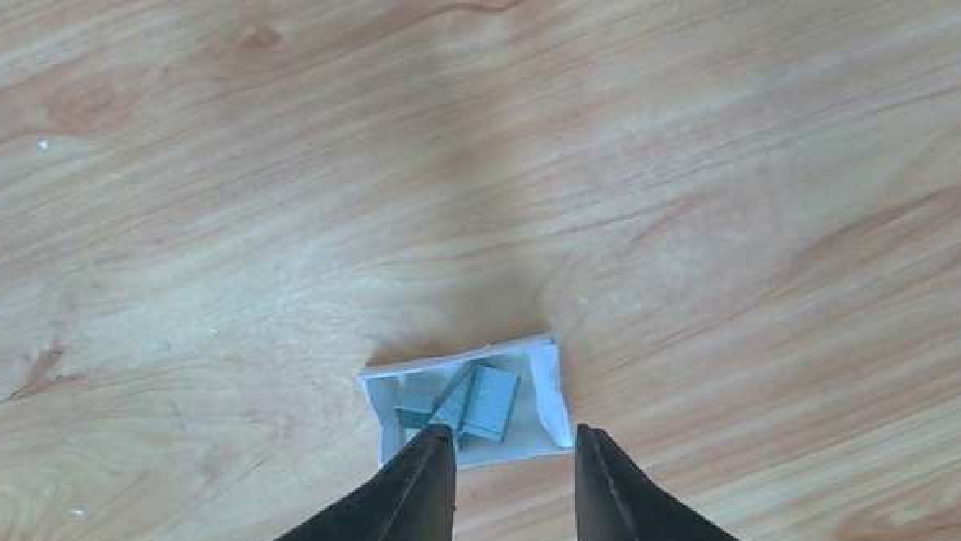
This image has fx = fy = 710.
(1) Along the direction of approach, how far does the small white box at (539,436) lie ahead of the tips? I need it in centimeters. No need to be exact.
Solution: 3 cm
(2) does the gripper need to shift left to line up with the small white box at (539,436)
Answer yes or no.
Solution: no
